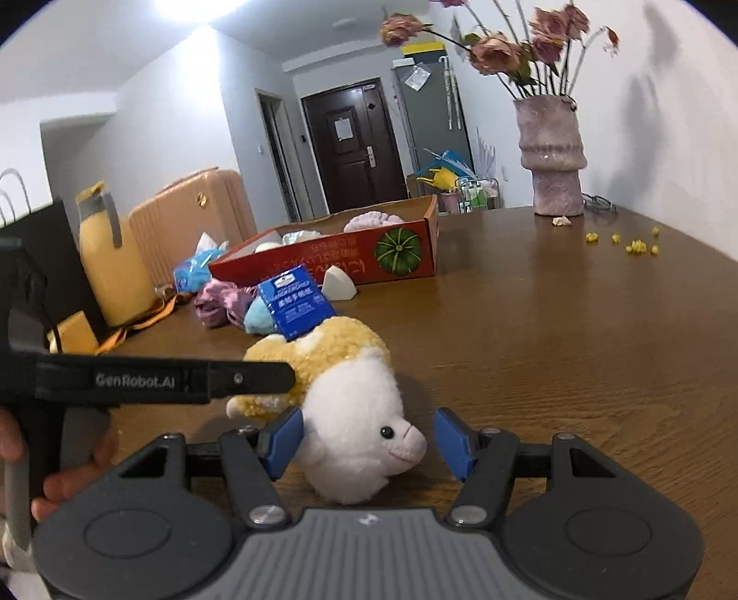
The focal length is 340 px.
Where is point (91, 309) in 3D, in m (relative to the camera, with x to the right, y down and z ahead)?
(-0.610, -0.051, 0.564)

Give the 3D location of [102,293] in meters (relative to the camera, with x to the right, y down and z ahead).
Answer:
(-0.571, -0.084, 0.563)

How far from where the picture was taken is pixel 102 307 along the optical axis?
1.902ft

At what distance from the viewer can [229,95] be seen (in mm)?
2369

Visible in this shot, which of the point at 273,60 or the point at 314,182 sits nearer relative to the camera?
the point at 273,60

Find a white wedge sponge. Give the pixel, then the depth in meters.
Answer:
(339, 286), 0.395 meters

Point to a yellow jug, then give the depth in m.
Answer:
[110,267], 0.550 m

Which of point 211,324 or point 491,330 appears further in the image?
point 211,324

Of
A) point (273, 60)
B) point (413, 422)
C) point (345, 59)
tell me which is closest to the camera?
point (413, 422)

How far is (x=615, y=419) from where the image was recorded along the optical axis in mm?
156

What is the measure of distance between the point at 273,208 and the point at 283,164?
2.732 ft

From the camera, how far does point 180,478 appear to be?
6.2 centimetres

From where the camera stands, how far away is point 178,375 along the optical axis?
12.5 centimetres

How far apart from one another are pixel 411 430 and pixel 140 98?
392.8cm

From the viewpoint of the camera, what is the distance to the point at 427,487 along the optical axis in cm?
15.7

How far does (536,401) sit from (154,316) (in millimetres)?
641

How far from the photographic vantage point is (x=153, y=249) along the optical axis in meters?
0.702

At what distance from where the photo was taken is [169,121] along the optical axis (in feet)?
7.715

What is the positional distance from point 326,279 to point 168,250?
0.548 m
